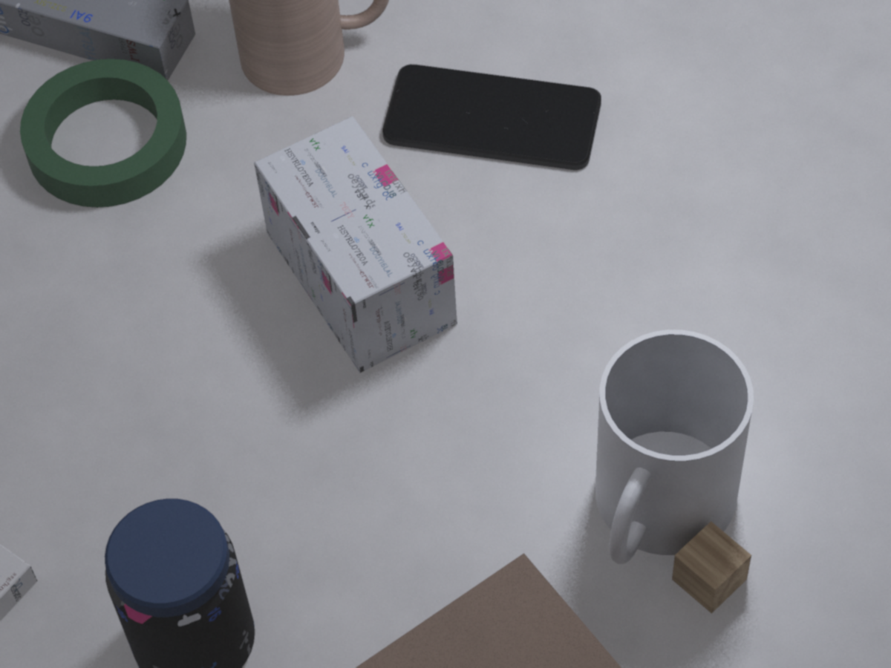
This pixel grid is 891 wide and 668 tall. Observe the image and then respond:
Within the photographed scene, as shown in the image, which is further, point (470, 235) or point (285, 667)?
point (470, 235)

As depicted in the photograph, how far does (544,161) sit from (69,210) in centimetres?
31.8

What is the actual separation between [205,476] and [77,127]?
29.5cm

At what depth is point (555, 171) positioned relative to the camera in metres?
1.385

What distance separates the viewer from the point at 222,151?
55.32 inches

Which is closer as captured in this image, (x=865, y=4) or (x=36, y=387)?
(x=36, y=387)

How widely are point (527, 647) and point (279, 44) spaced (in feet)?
1.510

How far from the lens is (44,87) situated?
4.628ft

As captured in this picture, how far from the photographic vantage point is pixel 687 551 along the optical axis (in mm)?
1193

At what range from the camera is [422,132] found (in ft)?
4.583

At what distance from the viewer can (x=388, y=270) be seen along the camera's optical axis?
125.2 cm

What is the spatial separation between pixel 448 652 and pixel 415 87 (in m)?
0.434

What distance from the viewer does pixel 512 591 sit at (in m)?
1.175

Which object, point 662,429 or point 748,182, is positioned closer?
point 662,429

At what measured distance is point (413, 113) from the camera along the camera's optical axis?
1.406m

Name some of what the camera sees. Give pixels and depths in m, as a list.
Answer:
- phone (492, 116): 1.402 m
- mug (671, 417): 1.254 m

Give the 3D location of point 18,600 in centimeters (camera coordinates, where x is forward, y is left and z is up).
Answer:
(122.5, 25.1, -15.7)

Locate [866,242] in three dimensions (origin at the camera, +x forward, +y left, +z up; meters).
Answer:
(1.344, -0.272, 0.059)
